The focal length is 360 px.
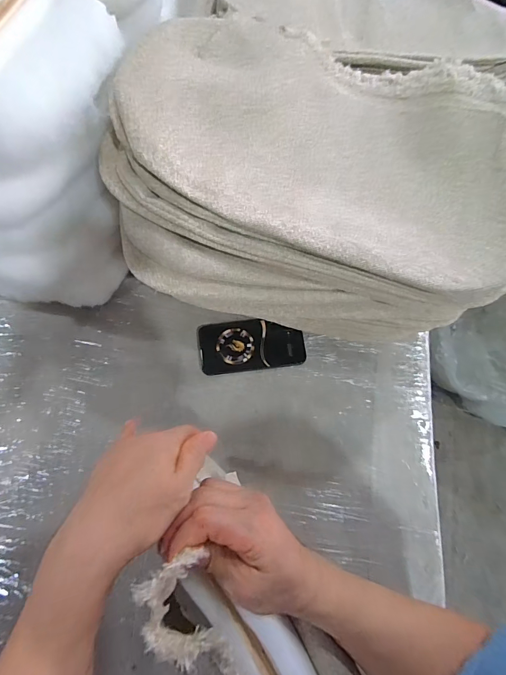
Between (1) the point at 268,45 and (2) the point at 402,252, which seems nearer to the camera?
(2) the point at 402,252

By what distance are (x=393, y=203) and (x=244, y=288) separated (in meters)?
0.19

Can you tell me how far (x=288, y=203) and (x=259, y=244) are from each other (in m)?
0.06

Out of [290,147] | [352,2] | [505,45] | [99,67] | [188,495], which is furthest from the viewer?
[352,2]

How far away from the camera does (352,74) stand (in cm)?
48.3

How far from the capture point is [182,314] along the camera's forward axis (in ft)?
1.96

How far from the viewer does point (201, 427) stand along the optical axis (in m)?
0.53

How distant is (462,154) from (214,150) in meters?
0.28

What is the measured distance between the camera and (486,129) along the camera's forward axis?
15.66 inches

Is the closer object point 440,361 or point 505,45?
point 505,45

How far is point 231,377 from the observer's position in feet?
1.83

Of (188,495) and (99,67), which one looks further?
(99,67)

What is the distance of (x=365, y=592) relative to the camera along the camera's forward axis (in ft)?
1.07

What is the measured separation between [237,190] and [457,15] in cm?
53.7

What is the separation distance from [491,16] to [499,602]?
4.746ft

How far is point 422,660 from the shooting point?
11.69 inches

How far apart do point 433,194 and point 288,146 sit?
6.80 inches

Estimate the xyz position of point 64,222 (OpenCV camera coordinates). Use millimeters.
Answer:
(-223, -135, 426)

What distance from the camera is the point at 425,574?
1.593 ft

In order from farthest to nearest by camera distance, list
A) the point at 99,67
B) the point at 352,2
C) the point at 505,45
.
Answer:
the point at 352,2 > the point at 505,45 > the point at 99,67

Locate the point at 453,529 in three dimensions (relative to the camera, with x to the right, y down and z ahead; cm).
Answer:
(66.5, 63.9, 117.2)

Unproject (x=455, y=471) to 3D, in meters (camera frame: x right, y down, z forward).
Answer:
(0.707, 0.470, 1.238)

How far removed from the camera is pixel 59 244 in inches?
17.66
